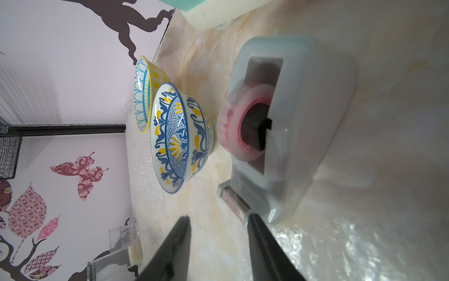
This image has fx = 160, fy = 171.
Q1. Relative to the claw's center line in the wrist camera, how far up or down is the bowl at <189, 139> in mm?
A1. 20 mm up

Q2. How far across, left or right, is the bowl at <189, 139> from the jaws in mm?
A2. 29 mm to the left

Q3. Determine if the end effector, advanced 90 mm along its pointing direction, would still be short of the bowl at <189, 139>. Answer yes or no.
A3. No

